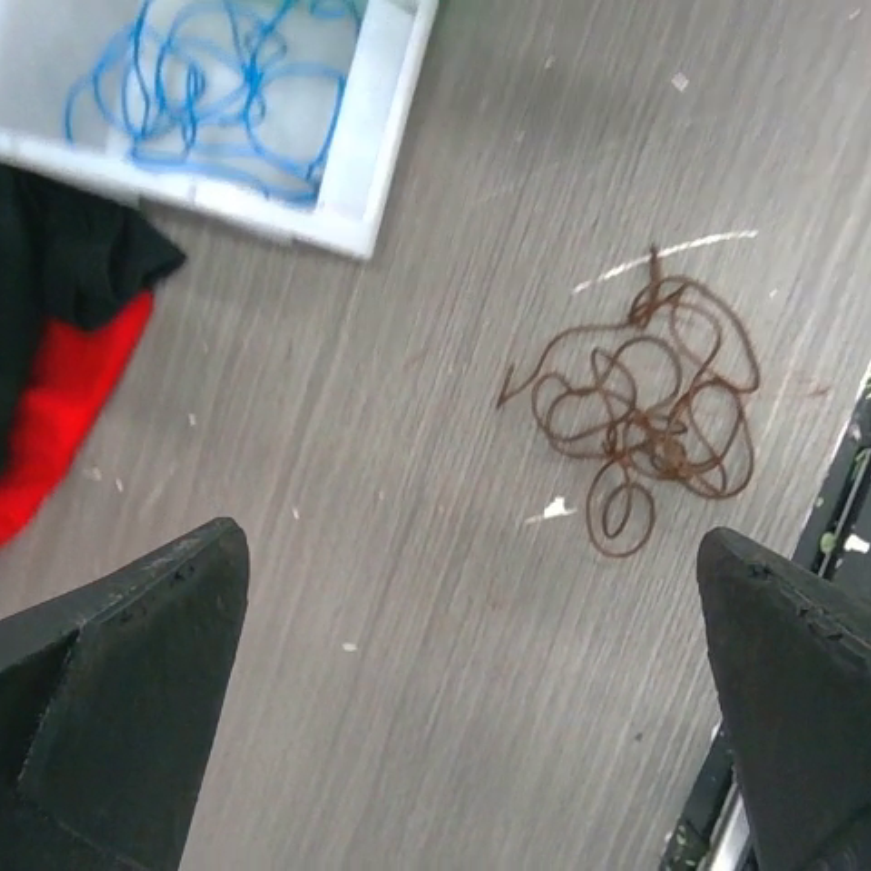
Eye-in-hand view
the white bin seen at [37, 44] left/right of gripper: Left.
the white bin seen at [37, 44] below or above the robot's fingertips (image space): Above.
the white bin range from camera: 34.4 centimeters.
